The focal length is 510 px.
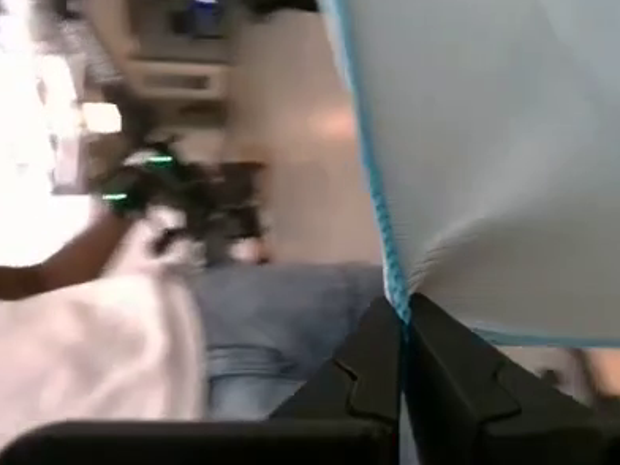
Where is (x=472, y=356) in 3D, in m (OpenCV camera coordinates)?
(0.024, 0.018, 0.074)

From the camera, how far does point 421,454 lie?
0.281 feet

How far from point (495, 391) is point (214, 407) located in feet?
2.225

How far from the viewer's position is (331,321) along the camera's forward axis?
0.797 meters

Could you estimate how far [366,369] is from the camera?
0.070 metres

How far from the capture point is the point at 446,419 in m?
0.071

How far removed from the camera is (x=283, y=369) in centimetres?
73.6

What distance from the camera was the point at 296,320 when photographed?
0.780 m

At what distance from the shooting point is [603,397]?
0.317 meters

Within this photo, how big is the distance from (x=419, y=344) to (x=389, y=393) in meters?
0.021

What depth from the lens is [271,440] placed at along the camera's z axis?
3.5 cm

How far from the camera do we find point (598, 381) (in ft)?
1.058

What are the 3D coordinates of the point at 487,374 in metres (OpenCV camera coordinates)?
(0.024, 0.019, 0.068)

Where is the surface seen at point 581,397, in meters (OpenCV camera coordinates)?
(0.186, 0.113, 0.336)

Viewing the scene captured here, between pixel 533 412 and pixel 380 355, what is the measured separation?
24 mm
